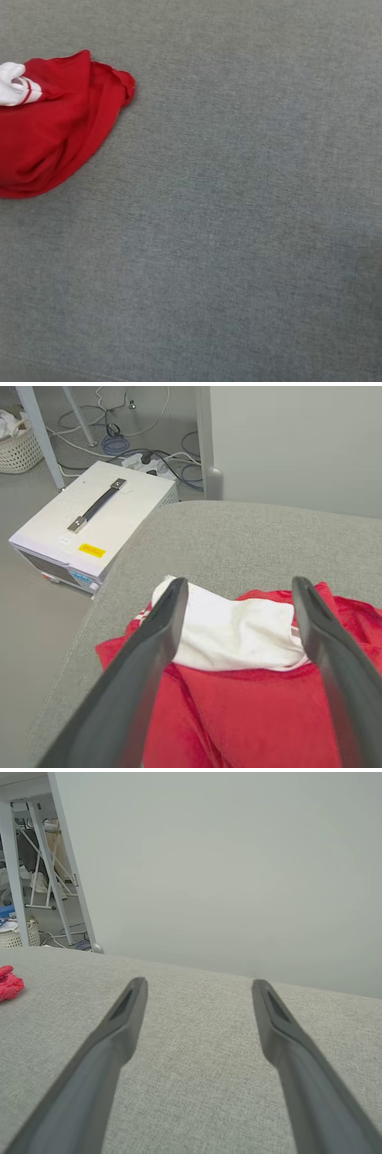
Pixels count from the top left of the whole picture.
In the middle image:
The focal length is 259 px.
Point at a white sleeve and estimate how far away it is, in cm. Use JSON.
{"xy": [234, 636], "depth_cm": 18.2}
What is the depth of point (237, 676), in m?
0.18
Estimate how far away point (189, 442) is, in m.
1.13
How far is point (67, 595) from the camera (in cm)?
70.8
